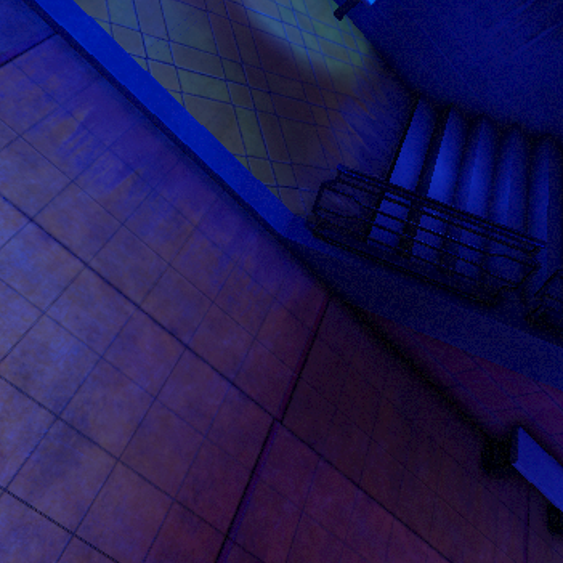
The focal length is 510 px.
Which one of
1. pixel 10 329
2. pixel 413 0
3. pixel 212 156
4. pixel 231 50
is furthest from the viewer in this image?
pixel 413 0

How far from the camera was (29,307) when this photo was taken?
4.76 m

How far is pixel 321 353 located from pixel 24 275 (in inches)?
153

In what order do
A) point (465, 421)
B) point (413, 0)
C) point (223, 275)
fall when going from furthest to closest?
point (413, 0) → point (465, 421) → point (223, 275)

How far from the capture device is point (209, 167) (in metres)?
6.78

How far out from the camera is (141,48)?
677 cm

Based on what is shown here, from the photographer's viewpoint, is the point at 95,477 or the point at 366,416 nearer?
the point at 95,477

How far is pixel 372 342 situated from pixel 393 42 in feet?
23.0

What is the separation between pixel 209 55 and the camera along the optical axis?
25.0 ft

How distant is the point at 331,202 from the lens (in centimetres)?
824

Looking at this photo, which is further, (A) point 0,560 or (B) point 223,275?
(B) point 223,275

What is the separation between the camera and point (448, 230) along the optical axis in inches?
360

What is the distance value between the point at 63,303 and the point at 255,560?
3277 millimetres

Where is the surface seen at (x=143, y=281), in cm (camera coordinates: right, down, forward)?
(-155, -1, 565)

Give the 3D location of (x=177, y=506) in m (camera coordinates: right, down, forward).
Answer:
(-1.03, 2.19, 5.02)

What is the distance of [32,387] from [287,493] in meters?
3.04

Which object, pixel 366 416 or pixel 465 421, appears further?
pixel 465 421

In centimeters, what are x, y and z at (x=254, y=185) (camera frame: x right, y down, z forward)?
(-40, -137, 719)

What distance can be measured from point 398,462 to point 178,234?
4315 mm

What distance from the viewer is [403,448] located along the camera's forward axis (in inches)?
292

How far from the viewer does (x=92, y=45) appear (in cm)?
620

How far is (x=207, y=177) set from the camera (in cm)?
685

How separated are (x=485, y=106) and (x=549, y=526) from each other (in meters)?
8.34
